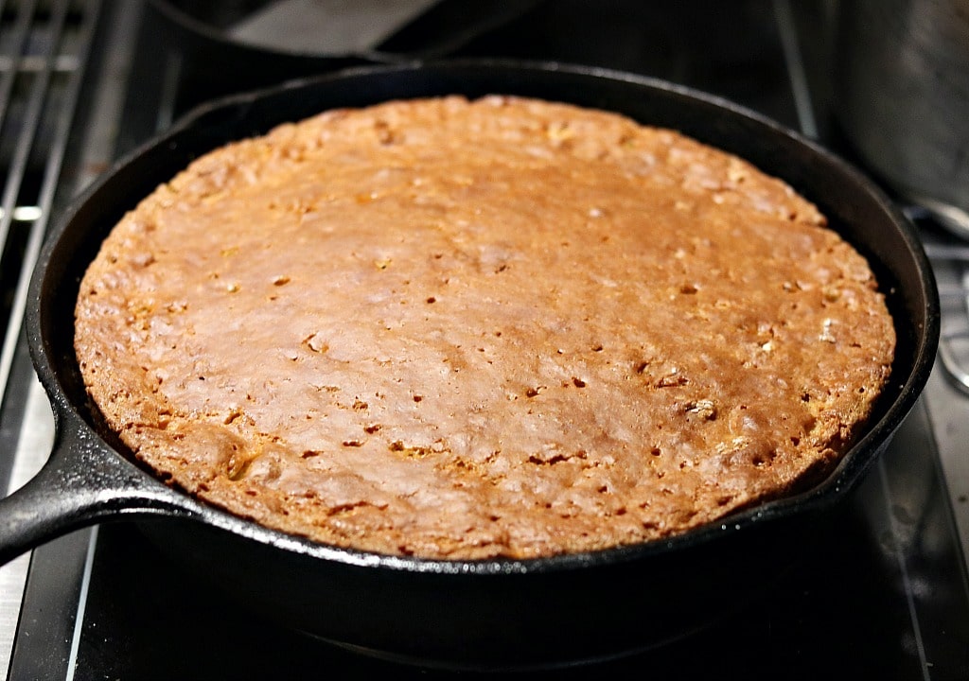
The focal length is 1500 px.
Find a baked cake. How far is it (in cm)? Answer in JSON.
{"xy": [483, 328], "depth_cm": 46.5}
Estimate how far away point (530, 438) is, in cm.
43.6
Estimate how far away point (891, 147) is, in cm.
62.3
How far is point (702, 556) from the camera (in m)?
0.400
